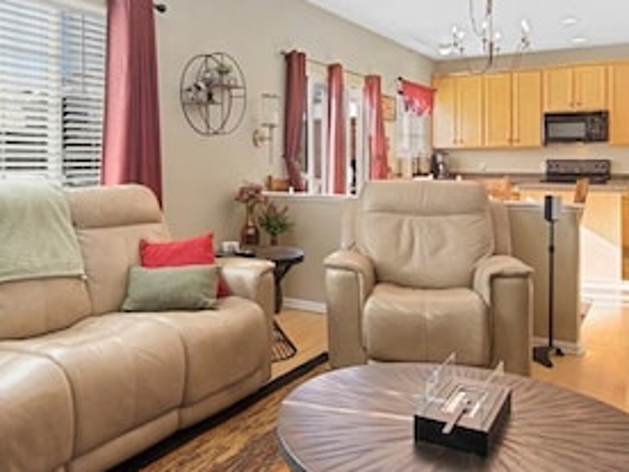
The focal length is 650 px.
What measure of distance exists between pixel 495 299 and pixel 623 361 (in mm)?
1183

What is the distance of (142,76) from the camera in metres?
3.79

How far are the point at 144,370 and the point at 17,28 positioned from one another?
2033 mm

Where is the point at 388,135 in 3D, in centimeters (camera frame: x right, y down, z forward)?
(91, -129, 823)

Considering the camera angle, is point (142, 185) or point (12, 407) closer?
point (12, 407)

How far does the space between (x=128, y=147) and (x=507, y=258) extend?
2.23 metres

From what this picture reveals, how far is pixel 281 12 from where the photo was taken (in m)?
5.55

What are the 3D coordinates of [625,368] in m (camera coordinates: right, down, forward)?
(1.71, 0.70, 3.99)

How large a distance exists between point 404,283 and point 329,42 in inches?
138

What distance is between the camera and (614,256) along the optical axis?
6276 mm

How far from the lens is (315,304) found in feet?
16.9

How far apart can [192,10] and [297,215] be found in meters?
1.79

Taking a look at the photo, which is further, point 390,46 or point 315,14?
point 390,46

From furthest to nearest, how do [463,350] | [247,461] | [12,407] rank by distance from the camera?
[463,350]
[247,461]
[12,407]

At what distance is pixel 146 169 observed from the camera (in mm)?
3899

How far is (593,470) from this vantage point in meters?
1.72

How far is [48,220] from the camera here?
2.89m

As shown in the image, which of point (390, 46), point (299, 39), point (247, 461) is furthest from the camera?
point (390, 46)

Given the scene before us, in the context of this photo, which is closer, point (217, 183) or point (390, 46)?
point (217, 183)

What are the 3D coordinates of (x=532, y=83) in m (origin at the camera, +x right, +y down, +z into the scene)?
(2.87, -2.08, 8.80)

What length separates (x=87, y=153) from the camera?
3837 millimetres

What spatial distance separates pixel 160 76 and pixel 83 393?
251 cm

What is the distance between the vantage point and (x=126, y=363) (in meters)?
2.46
